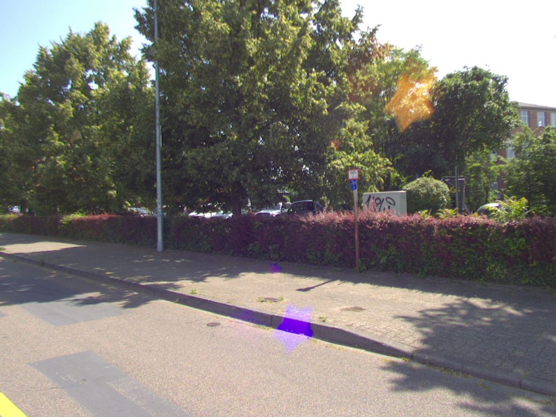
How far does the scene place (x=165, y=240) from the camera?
13.5m

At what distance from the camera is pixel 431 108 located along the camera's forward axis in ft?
74.3

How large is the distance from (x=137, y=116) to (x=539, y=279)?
1239cm

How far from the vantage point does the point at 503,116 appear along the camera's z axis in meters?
20.6

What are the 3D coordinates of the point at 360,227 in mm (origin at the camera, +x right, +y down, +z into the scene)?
(1667, 375, 8443)

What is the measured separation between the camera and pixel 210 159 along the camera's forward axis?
11.0 meters

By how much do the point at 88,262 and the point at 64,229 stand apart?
8726 mm

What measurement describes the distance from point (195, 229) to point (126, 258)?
2004 mm

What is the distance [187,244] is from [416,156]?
1294cm

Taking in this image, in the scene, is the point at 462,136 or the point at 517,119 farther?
the point at 517,119

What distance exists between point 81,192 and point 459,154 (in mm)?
19096

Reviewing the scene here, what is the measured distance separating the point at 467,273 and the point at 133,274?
6.96 m

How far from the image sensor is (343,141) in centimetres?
1565

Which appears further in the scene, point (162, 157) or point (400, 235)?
point (162, 157)

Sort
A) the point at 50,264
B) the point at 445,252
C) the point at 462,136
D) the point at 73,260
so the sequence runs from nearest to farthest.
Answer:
the point at 445,252
the point at 50,264
the point at 73,260
the point at 462,136

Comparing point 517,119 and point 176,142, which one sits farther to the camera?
point 517,119

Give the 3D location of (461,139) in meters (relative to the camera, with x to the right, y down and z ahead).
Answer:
(8.78, -3.23, 19.71)

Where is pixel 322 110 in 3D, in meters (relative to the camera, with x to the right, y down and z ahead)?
(1.15, -2.47, 10.92)

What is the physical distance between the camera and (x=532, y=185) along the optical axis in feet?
99.7

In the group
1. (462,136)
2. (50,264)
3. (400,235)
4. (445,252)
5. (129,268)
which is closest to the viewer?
(445,252)

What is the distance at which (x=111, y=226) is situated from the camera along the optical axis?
16.1 metres

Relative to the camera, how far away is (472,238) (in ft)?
22.7

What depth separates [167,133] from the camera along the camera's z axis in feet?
44.7
